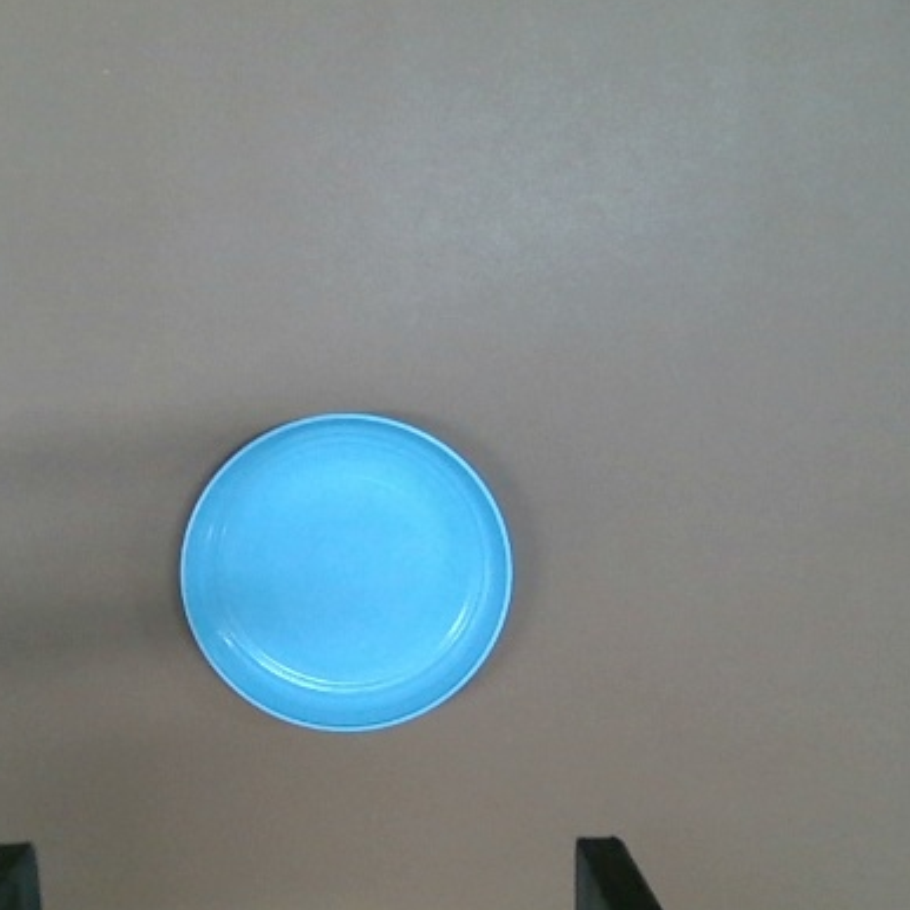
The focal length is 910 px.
Prompt: how far is the hand from the blue plate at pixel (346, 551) at the finger tips
(in centimeters) Tell me briefly.
Response: I estimate 40.0 cm.

